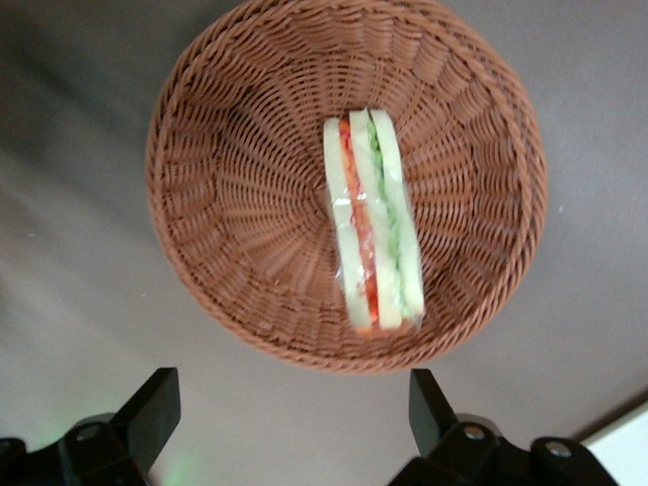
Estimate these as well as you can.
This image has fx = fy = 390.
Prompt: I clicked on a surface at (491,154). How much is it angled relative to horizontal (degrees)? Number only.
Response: 64

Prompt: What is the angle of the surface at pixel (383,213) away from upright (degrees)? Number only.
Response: 44

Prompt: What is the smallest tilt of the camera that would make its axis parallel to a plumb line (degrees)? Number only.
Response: 26

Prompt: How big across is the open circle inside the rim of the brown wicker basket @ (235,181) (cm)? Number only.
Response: 27

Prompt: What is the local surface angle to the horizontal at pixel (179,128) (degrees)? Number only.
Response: 60

